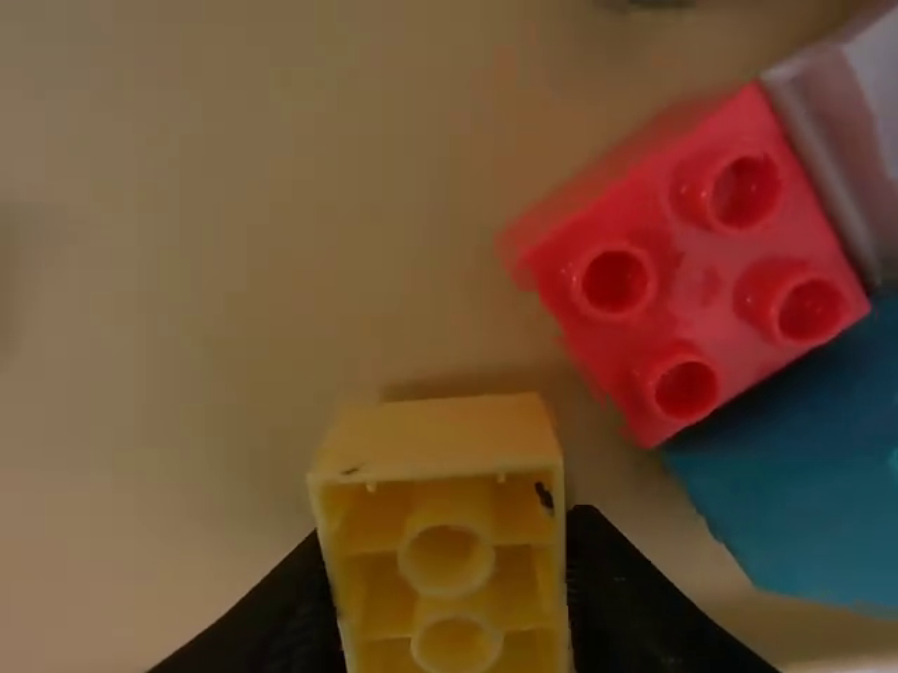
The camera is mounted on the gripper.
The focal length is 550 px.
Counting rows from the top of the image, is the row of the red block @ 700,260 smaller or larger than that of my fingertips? Smaller.
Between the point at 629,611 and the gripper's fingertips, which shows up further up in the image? The gripper's fingertips.
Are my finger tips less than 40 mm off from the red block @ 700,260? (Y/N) N.
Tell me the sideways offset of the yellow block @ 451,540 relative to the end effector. 2 mm left.
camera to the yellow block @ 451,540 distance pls 75 mm.
